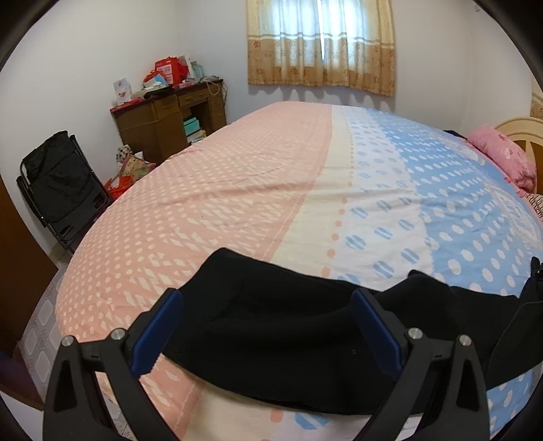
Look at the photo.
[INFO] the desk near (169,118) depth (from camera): 142 cm
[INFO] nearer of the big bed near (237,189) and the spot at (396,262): the spot at (396,262)
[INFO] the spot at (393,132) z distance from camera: 70 cm
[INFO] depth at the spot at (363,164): 45 cm
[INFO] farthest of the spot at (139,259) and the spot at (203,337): the spot at (139,259)
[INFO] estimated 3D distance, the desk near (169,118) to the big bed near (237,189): 156 cm
